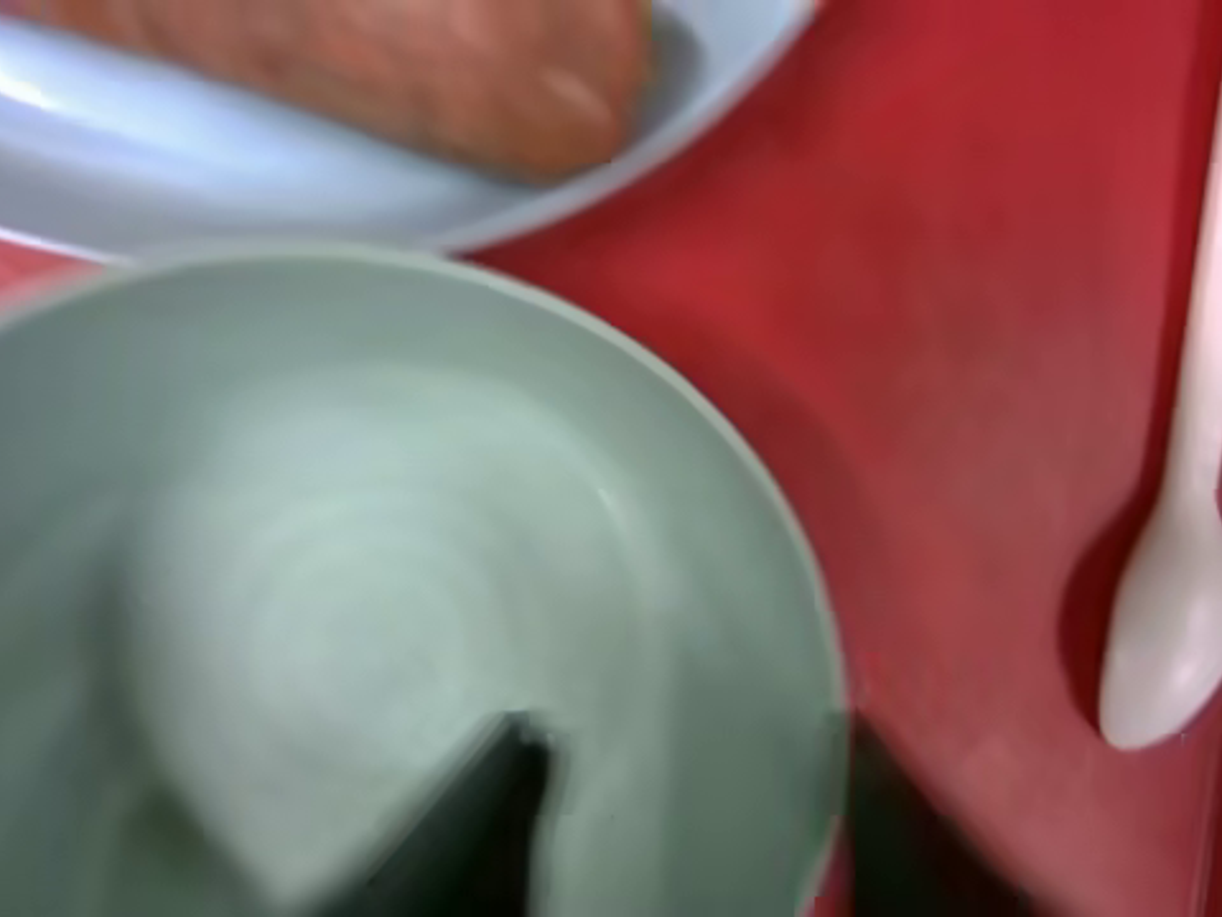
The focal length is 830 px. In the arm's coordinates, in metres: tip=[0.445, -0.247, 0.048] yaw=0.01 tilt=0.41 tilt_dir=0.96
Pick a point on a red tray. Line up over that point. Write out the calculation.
Red tray: at (973, 383)
Where the gripper would land: (623, 636)
Offset right in the picture ≈ 0.071 m
Offset up in the picture ≈ 0.041 m
Picture right, in the arm's axes = (cos(yaw), sin(yaw)) = (cos(0.01), sin(0.01)) = (1.000, 0.010)
Picture up, in the arm's axes = (-sin(yaw), cos(yaw)) = (-0.010, 1.000)
Move = offset right × picture right + offset up × picture up = 0.071 × (1.000, 0.010) + 0.041 × (-0.010, 1.000) = (0.071, 0.042) m
Target = tip + move = (0.445, -0.247) + (0.071, 0.042) = (0.516, -0.205) m
Length of the move = √(0.071² + 0.042²) = 0.082 m
Already lined up (within 0.02 m)? 0.082 ≥ 0.02, so no
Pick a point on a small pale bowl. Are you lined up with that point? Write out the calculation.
Small pale bowl: at (337, 635)
Where the gripper would land: (623, 636)
Offset right in the picture ≈ -0.045 m
Offset up in the picture ≈ 0.001 m
Picture right, in the arm's axes = (cos(yaw), sin(yaw)) = (cos(0.01), sin(0.01)) = (1.000, 0.010)
Picture up, in the arm's axes = (-sin(yaw), cos(yaw)) = (-0.010, 1.000)
Move = offset right × picture right + offset up × picture up = -0.045 × (1.000, 0.010) + 0.001 × (-0.010, 1.000) = (-0.045, 0.001) m
Target = tip + move = (0.445, -0.247) + (-0.045, 0.001) = (0.400, -0.246) m
Length of the move = √((-0.045)² + 0.001²) = 0.045 m
Lined up (within 0.02 m)? 0.045 ≥ 0.02, so no
